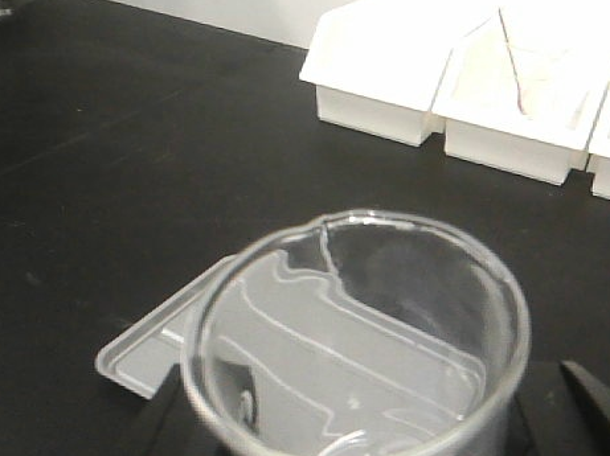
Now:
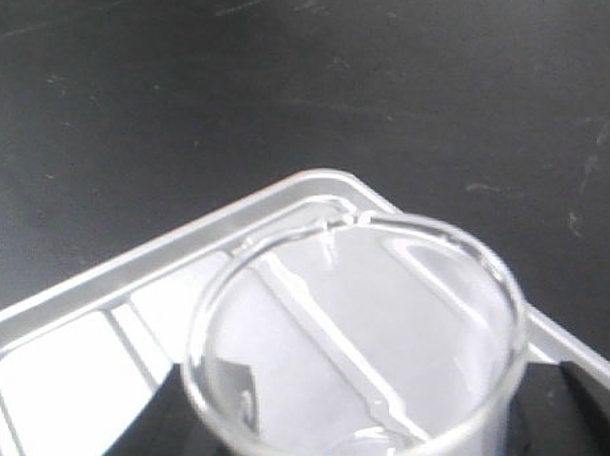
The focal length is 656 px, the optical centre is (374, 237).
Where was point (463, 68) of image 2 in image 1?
[276, 191]
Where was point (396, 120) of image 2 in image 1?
[251, 225]
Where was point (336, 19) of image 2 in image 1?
[187, 165]
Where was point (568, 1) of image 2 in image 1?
[320, 144]
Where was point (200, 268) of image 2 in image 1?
[188, 310]
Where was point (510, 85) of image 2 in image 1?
[304, 198]
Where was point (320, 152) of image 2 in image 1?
[218, 247]
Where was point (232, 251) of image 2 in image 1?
[198, 301]
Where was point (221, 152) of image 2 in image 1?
[162, 254]
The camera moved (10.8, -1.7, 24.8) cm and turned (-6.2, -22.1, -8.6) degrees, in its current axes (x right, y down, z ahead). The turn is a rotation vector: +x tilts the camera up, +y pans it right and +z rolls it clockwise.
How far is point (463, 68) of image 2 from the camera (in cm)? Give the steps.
Same point in image 1: (276, 191)
Lens distortion: small
Without the rotation = (276, 191) rotated by (6.2, 22.1, 8.6) degrees = (546, 121)
Shift in x = 546 − 463 = 83 px
Pixels from centre = 546 − 374 = 172 px
Depth = (focal length × move right − pixels from centre × move ahead) / shift = (656 × 10.8 − 172 × 24.8) / 83 = (7084.8 − 4265.6) / 83 = 2819.2 / 83 = 34.0 cm
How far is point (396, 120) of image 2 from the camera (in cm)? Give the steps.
Same point in image 1: (251, 225)
Lens distortion: small
Without the rotation = (251, 225) rotated by (6.2, 22.1, 8.6) degrees = (515, 154)
Shift in x = 515 − 396 = 119 px
Pixels from centre = 515 − 374 = 141 px
Depth = (focal length × move right − pixels from centre × move ahead) / shift = (656 × 10.8 − 141 × 24.8) / 119 = (7084.8 − 3496.8) / 119 = 3588 / 119 = 30.2 cm
